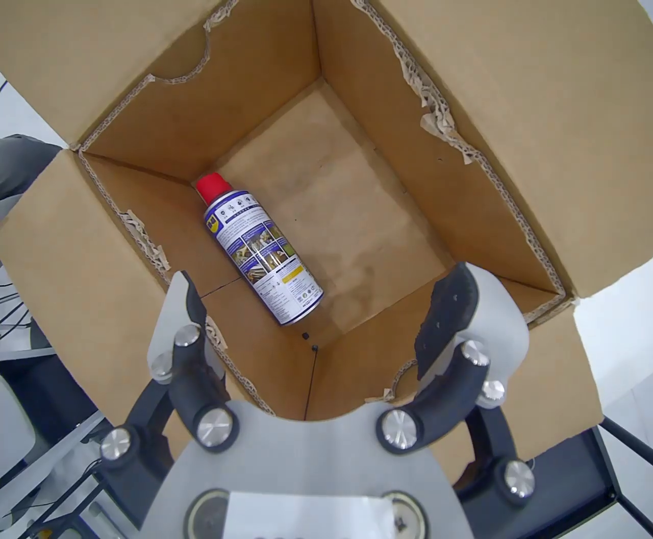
quick q: the surface at (x=297, y=173) farther from cam than the brown cardboard box at (x=459, y=127)? Answer yes or no. yes
Depth of the surface at (x=526, y=193) from the viewer in inches? Tell me briefly. 5.6 inches, roughly.
If I'm looking through this camera, how far away is the red cap at (x=214, y=187) in inches? Tell me briefly. Around 10.8 inches.
Measure the straight-line distance from the red cap at (x=214, y=187) to the brown cardboard box at (x=459, y=127). In inches, please. Tell me briefly. ~9.5 inches
